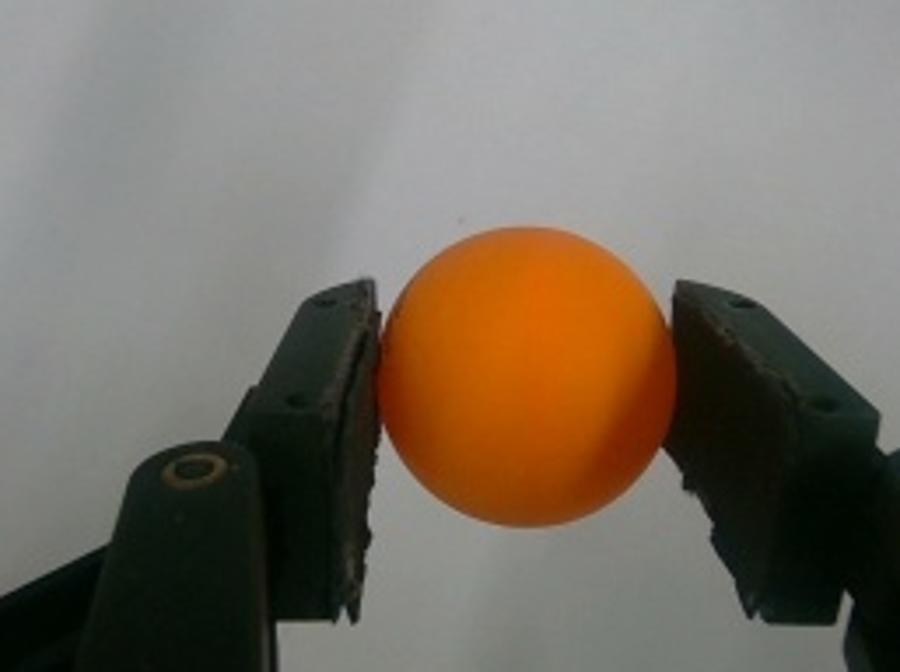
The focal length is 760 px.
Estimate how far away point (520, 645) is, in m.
0.265
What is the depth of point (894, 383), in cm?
27.0
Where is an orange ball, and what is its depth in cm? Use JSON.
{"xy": [527, 355], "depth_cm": 8.1}
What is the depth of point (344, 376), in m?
0.077
